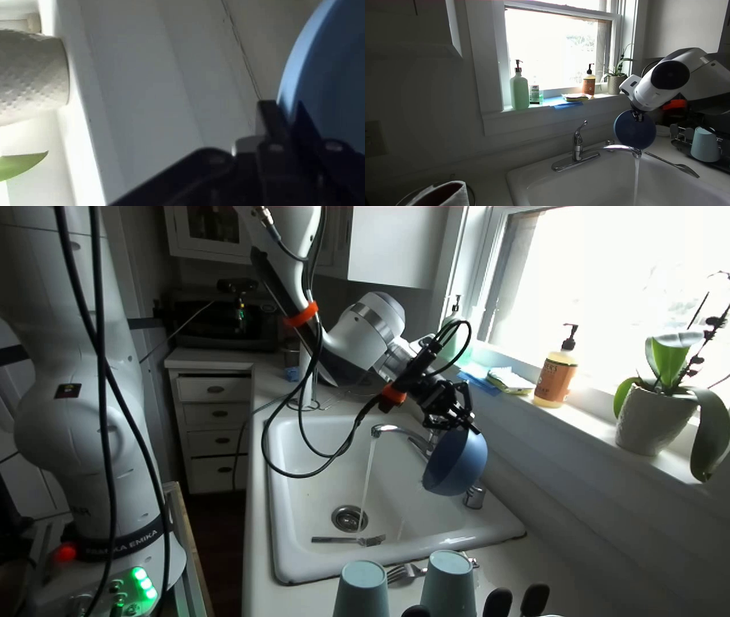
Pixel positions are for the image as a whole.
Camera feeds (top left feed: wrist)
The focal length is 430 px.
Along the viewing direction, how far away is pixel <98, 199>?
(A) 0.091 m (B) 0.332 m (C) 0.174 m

(B)

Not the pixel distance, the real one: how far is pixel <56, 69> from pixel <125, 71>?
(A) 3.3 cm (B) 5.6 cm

(B)

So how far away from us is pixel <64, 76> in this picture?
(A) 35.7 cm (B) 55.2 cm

(A)

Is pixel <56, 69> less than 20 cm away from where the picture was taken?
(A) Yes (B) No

(B)

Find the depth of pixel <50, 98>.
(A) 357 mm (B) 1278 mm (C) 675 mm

(A)

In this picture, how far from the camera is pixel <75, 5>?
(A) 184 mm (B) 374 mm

(B)

